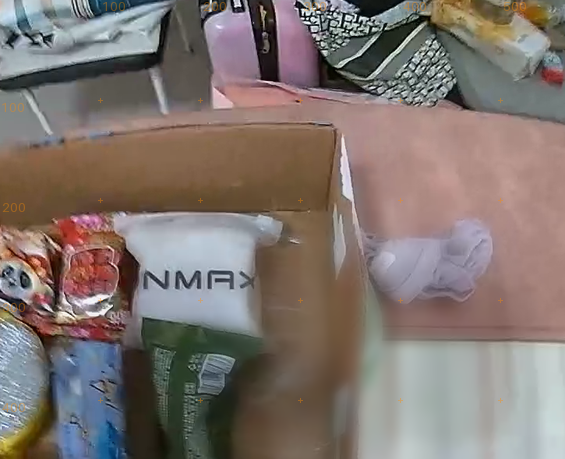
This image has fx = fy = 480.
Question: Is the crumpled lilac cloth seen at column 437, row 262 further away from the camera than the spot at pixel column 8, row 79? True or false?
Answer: false

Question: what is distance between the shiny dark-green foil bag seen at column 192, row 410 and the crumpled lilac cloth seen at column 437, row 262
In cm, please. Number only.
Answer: 22.0

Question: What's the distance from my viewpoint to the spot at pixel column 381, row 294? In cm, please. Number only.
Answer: 39.3

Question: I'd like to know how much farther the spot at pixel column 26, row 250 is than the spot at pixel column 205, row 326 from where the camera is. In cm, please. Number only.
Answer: 4.9

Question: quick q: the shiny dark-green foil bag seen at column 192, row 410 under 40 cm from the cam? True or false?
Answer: true

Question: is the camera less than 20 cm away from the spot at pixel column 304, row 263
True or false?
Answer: false

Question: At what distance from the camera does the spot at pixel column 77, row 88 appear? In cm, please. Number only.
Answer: 157.1

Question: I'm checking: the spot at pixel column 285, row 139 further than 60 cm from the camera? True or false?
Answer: false

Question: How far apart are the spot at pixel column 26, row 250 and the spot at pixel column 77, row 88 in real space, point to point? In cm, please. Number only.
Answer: 140.4

